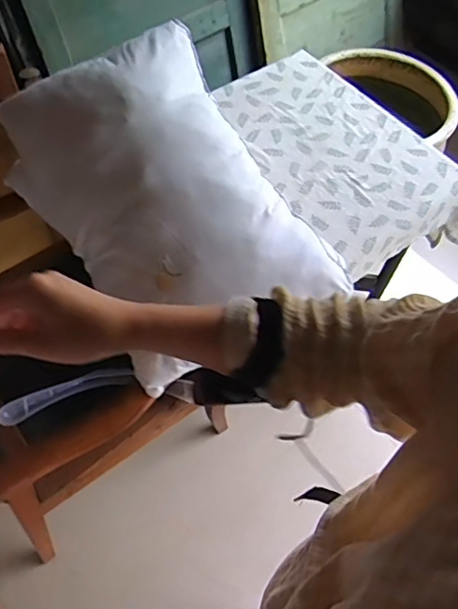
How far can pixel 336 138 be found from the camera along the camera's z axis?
1.375 m

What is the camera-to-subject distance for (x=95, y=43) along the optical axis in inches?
56.30

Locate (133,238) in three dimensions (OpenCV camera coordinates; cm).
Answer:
(-16.2, -11.3, 93.9)

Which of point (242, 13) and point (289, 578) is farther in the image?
point (242, 13)

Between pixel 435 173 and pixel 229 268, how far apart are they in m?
0.693

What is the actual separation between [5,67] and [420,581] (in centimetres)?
129.7

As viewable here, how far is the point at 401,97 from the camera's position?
6.619 feet

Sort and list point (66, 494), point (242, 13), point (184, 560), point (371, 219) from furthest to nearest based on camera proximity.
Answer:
point (242, 13) > point (184, 560) > point (371, 219) > point (66, 494)

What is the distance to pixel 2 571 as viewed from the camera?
131.3 centimetres

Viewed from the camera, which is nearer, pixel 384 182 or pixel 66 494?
pixel 66 494

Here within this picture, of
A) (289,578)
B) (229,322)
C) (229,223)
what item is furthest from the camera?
(229,223)

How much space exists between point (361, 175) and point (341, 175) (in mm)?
45

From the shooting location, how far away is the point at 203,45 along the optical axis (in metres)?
1.798

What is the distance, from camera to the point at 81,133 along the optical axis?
1013mm

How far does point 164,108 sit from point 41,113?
0.227m

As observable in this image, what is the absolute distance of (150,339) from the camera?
1.364 feet

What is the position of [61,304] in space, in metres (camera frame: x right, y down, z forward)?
(-0.123, 0.000, 0.405)

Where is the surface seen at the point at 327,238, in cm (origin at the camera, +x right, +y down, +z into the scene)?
(20.6, -14.0, 116.8)

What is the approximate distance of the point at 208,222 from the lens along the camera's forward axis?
0.934 m

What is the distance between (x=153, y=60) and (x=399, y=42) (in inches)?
75.26

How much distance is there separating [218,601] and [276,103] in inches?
49.69

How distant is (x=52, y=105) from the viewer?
1006 mm

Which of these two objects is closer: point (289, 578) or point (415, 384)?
point (415, 384)
